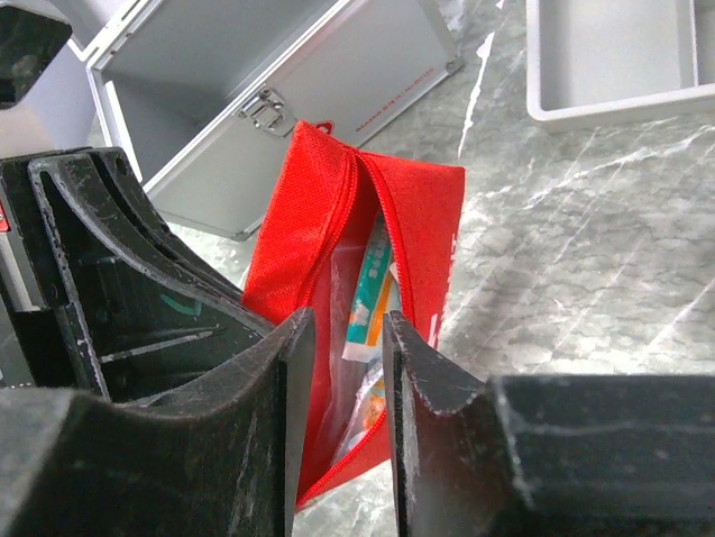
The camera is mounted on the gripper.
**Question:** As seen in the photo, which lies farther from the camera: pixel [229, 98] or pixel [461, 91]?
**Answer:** pixel [229, 98]

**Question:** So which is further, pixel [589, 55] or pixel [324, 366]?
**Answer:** pixel [589, 55]

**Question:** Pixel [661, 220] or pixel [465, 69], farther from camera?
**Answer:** pixel [465, 69]

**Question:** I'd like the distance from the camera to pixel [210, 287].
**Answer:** about 0.186 m

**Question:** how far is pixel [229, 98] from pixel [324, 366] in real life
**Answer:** about 0.350 m

